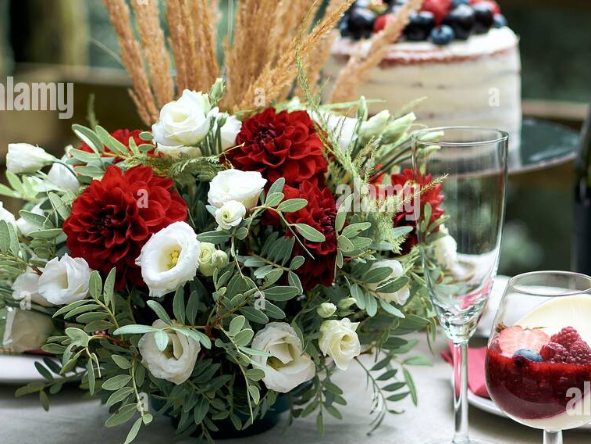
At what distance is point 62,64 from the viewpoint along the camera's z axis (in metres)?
3.22

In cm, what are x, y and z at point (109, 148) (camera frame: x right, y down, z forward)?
(-18, -7, 104)

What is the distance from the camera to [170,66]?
1.12 meters

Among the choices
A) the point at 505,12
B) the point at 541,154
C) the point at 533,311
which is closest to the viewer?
the point at 533,311

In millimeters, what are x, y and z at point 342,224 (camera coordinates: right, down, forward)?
(41, 2, 935)

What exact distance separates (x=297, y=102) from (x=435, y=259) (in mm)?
273

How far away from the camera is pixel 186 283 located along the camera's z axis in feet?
3.11

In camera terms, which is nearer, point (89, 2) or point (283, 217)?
point (283, 217)

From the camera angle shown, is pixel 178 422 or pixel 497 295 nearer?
pixel 178 422

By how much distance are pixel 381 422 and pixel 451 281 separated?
22 centimetres

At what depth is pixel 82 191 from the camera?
1008mm

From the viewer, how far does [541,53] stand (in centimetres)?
522

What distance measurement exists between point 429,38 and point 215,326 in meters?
0.64

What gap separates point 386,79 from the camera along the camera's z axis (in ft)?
4.58

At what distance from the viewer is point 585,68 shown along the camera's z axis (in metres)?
5.13

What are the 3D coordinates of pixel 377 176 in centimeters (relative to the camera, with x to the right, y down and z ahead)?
(8, -4, 105)

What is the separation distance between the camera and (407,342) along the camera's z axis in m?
1.04

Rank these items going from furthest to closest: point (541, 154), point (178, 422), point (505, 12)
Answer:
point (505, 12) → point (541, 154) → point (178, 422)

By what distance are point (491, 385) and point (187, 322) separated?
268 mm

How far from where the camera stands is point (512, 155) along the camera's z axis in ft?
4.39

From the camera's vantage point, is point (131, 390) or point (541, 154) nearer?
point (131, 390)

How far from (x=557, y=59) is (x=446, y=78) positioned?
4.00 metres

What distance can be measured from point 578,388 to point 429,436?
0.21 meters
